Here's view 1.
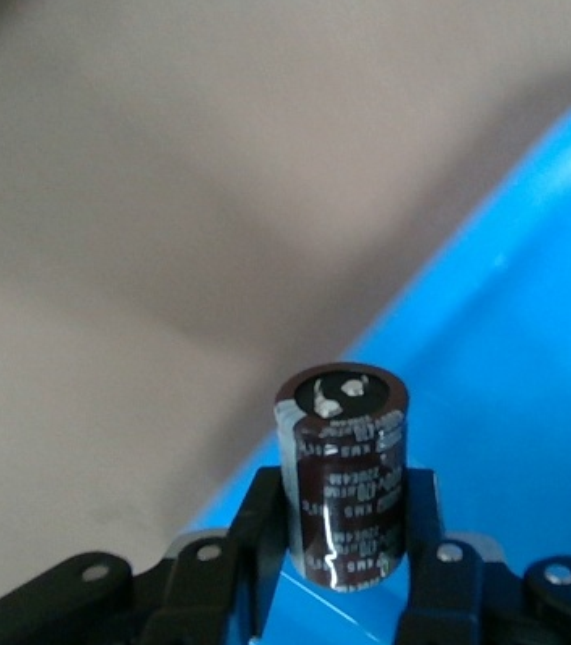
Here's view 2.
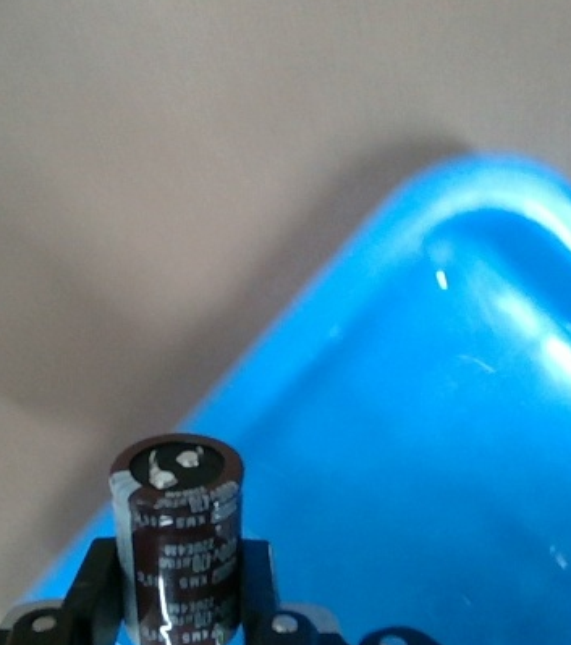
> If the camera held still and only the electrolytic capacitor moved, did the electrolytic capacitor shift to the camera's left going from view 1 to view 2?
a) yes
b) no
a) yes
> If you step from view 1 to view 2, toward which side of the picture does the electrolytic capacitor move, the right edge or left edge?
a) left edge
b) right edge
a) left edge
